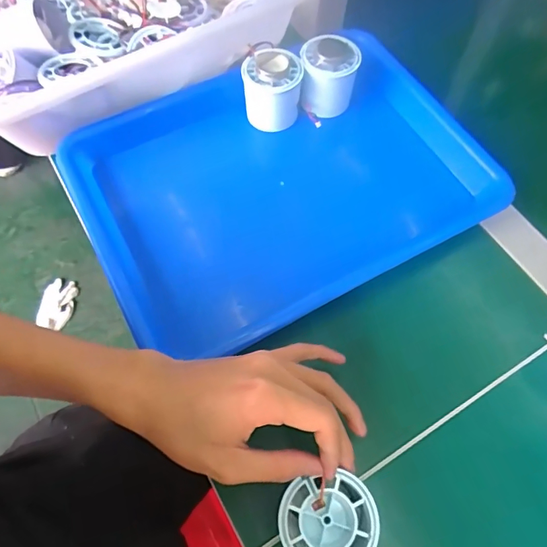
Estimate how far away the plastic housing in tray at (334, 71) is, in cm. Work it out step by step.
Endpoints: (330, 34), (330, 118)
Actual size: about 8.0 cm
Size in pixels = 118 - 34 = 84 px
Focal length: about 440 px
Distance = focal length * actual size / size in pixels = 440 * 8.0 / 84 = 41.9 cm
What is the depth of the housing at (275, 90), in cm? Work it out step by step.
Endpoints: (271, 48), (271, 132)
Actual size: about 8.0 cm
Size in pixels = 132 - 48 = 84 px
Distance = focal length * actual size / size in pixels = 440 * 8.0 / 84 = 41.9 cm
